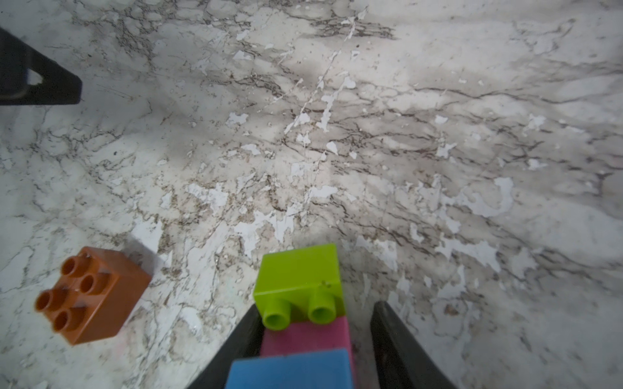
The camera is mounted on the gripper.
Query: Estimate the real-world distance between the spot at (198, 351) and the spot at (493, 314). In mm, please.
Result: 136 millimeters.
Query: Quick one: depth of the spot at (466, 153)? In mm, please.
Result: 120 millimeters.
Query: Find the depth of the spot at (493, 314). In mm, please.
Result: 93 millimeters.
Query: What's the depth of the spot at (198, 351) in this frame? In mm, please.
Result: 106 millimeters.
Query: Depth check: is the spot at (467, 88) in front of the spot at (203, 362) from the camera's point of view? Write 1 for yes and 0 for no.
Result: 0
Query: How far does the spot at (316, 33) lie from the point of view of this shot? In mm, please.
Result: 173 millimeters.
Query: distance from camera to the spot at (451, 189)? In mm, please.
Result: 114 millimeters.
